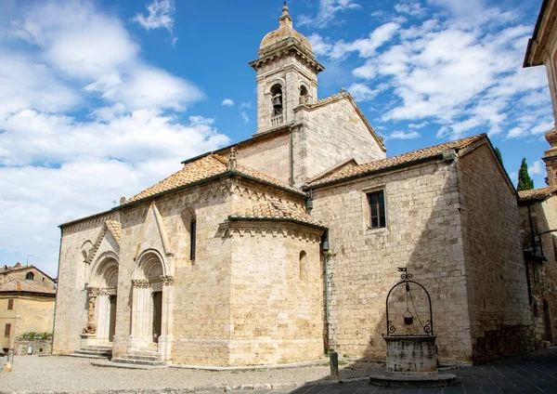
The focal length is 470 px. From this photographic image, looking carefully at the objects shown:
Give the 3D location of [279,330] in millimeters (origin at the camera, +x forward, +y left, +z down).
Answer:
(15945, -47, 4525)

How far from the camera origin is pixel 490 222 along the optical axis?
1788 cm

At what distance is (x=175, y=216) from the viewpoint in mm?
18734

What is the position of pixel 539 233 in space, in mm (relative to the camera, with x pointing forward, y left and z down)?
(21672, -12065, 1693)

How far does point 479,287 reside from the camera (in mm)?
15812

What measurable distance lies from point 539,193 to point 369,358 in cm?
1335

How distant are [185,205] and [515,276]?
13731 mm

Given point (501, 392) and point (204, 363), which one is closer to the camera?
point (501, 392)

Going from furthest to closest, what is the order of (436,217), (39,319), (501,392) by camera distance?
(39,319) > (436,217) > (501,392)

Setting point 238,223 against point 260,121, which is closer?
point 238,223

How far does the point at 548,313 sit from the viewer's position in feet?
73.8

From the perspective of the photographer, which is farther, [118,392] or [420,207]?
[420,207]

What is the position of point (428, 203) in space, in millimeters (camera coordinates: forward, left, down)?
(16250, -5190, 209)

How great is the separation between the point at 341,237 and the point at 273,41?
1409cm

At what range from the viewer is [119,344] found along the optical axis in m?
19.5

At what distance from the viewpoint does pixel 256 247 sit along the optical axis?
16.4m

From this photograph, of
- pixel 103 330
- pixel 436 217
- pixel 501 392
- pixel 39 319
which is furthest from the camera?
pixel 39 319

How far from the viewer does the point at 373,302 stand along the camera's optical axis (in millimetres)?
16859

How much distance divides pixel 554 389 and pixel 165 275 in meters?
13.0

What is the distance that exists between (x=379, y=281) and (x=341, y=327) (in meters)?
2.32

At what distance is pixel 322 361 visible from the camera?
1658cm

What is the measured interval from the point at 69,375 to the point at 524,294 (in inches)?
706

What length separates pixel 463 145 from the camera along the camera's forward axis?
657 inches
